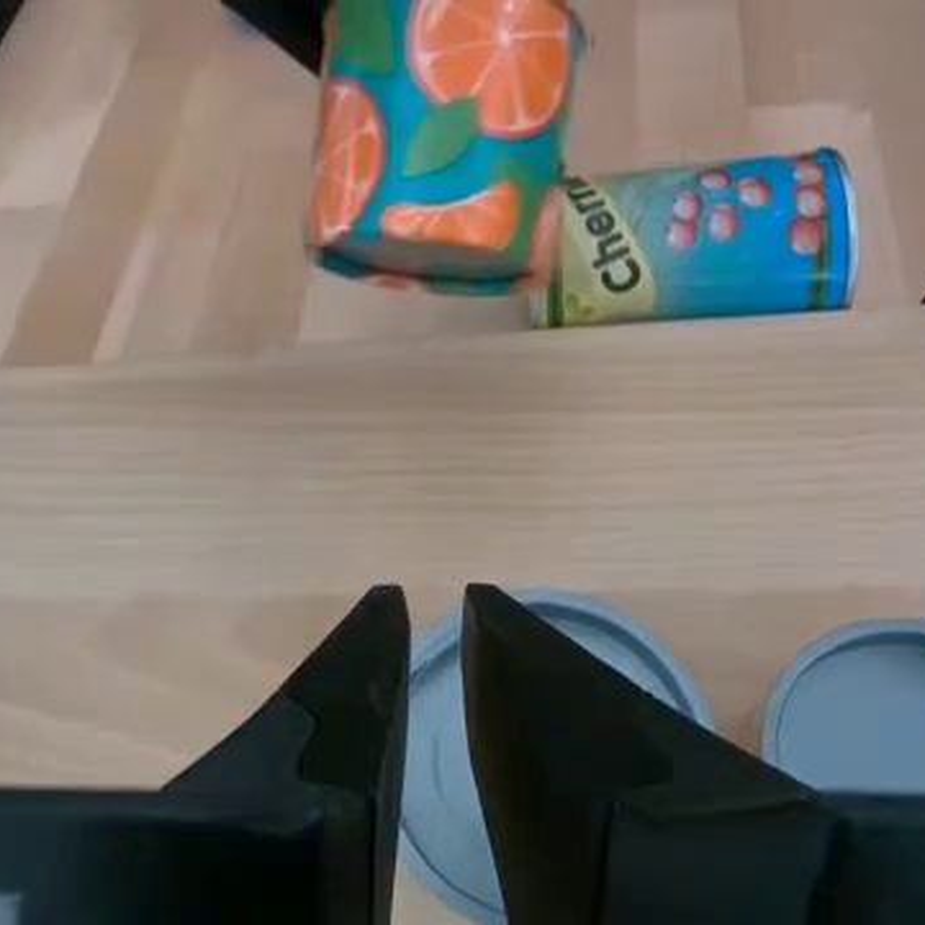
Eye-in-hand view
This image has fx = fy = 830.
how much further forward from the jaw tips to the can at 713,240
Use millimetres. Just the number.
172

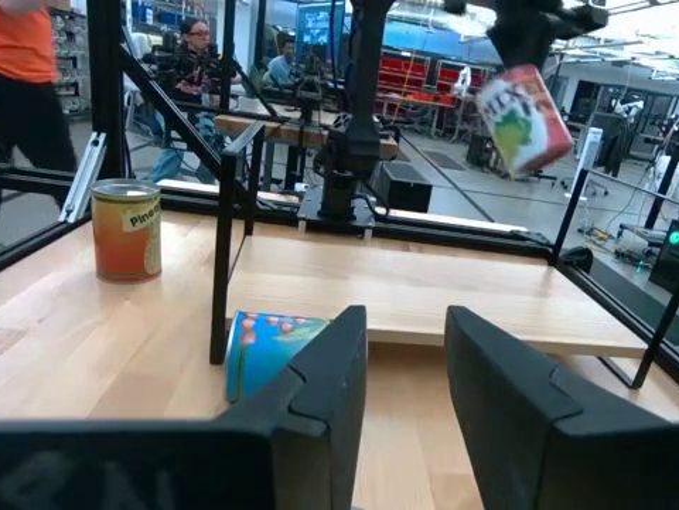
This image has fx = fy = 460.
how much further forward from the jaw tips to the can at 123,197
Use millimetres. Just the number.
352

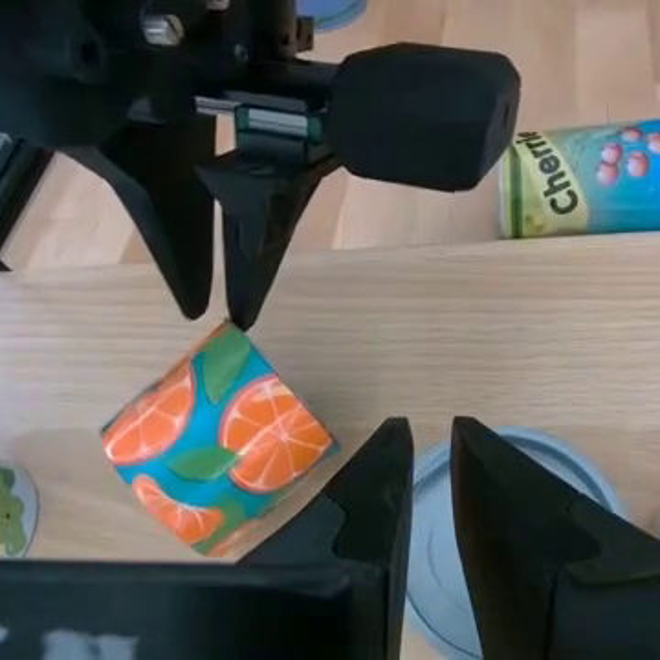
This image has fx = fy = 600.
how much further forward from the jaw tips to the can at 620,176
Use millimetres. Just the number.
172

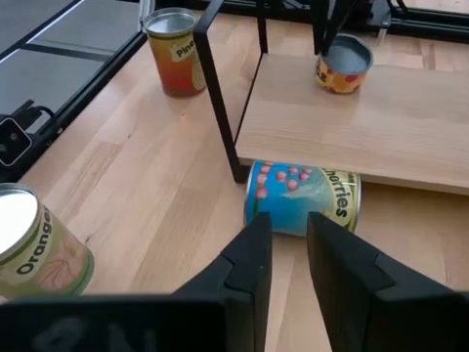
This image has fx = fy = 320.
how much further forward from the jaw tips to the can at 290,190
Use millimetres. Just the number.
162

